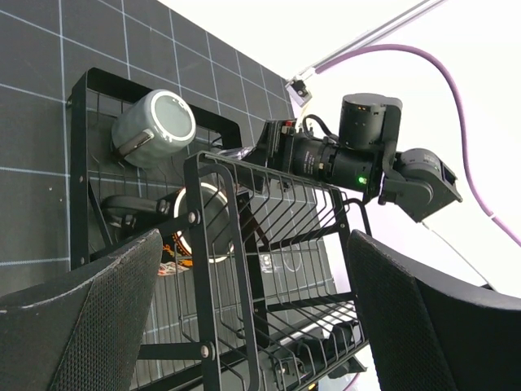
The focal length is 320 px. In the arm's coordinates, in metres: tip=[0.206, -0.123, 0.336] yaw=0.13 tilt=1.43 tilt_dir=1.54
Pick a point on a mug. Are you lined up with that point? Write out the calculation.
Mug: pixel (156, 128)
Going straight down, the gripper lands at: (23, 308)
Offset right in the image ≈ 0.052 m
Offset up in the image ≈ 0.213 m
Image right, in the arm's axes = (cos(yaw), sin(yaw)) = (cos(0.13), sin(0.13)) = (0.992, 0.130)
Image up, in the arm's axes = (-sin(yaw), cos(yaw)) = (-0.130, 0.992)
Move = offset right · image right + offset up · image up = 0.052 · (0.992, 0.130) + 0.213 · (-0.130, 0.992) = (0.024, 0.218) m
Goal = tip + move = (0.206, -0.123) + (0.024, 0.218) = (0.230, 0.095) m
Distance to move = √(0.024² + 0.218²) = 0.219 m
Lined up (within 0.02 m)? 0.219 ≥ 0.02, so no
